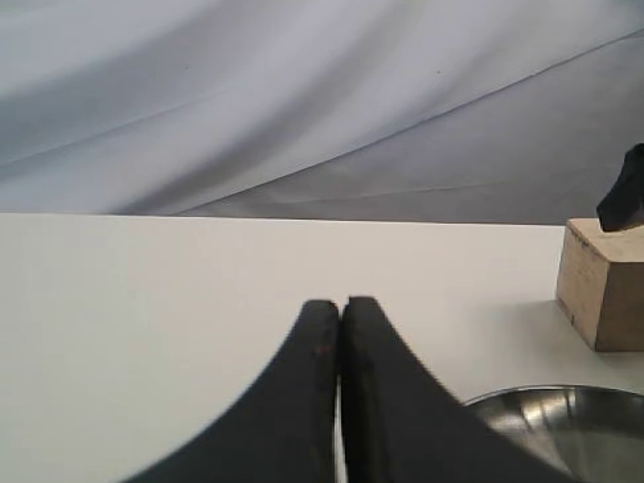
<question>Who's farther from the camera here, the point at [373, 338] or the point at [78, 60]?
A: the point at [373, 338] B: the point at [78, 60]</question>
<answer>B</answer>
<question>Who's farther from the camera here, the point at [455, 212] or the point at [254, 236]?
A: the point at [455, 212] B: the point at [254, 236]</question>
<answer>A</answer>
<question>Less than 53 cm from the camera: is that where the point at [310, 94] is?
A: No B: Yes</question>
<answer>A</answer>
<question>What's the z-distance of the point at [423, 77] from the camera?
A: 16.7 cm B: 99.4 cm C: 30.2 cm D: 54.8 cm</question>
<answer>B</answer>
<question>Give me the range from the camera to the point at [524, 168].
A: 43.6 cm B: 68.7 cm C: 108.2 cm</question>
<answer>C</answer>
